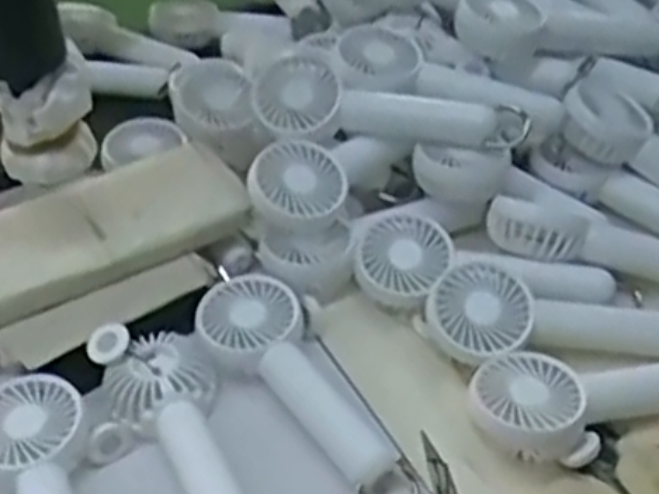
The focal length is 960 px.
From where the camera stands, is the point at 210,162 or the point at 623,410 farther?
the point at 210,162

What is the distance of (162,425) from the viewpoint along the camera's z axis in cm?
49.1

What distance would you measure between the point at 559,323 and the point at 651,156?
148 millimetres

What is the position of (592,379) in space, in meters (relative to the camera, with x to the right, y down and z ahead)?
(0.134, 0.068, 0.488)

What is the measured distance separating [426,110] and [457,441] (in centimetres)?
20.2

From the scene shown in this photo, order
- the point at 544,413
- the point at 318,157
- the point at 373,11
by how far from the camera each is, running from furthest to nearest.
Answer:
the point at 373,11 → the point at 318,157 → the point at 544,413

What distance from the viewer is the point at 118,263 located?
536mm

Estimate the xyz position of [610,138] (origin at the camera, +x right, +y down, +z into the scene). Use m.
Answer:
(0.172, -0.067, 0.587)

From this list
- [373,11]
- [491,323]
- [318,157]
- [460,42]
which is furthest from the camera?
[373,11]

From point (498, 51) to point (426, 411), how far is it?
0.251m

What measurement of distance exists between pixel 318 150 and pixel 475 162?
0.314ft

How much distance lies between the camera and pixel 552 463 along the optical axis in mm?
475

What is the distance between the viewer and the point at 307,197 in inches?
22.30

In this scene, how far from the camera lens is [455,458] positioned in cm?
49.0

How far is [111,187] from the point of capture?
0.582 metres

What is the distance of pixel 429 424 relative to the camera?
1.640ft

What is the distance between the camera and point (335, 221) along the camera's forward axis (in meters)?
0.584

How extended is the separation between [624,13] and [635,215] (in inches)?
6.47

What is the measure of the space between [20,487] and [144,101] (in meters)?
0.394

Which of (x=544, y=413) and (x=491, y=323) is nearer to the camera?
(x=544, y=413)

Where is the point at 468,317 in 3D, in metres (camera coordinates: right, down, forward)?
(0.075, 0.038, 0.515)

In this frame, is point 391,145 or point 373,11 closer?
point 391,145

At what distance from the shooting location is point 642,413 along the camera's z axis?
0.492m
